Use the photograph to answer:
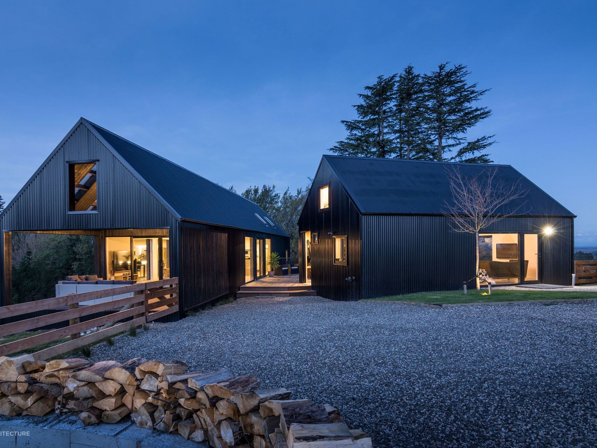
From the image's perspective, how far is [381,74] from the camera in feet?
86.3

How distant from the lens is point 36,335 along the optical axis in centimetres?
491

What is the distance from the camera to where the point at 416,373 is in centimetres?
437

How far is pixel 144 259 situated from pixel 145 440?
10071mm

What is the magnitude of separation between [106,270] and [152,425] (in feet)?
36.7

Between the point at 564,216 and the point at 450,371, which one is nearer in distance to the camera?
the point at 450,371

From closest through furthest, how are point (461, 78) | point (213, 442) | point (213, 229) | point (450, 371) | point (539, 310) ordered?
point (213, 442) < point (450, 371) < point (539, 310) < point (213, 229) < point (461, 78)

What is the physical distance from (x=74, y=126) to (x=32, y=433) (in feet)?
30.9

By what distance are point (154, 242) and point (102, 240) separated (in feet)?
8.65

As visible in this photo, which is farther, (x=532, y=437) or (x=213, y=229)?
(x=213, y=229)

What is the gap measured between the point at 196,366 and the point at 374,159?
11.6 metres

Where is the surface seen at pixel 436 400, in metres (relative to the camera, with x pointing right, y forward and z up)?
(1.48, 3.58, -1.89)

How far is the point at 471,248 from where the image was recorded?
1264 cm

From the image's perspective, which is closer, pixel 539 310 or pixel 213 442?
pixel 213 442

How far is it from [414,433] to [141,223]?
8531 mm

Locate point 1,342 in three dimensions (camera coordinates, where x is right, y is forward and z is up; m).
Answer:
(-7.57, 7.87, -3.02)

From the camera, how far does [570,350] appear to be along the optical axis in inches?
211

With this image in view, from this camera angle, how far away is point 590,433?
2.96 metres

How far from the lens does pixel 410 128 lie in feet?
86.5

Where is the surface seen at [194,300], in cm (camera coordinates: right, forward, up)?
(-319, 977, -233)

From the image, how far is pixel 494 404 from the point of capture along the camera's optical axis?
349cm

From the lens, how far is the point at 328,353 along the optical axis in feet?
17.3

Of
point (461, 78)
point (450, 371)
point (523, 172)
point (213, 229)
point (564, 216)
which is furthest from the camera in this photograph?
point (523, 172)
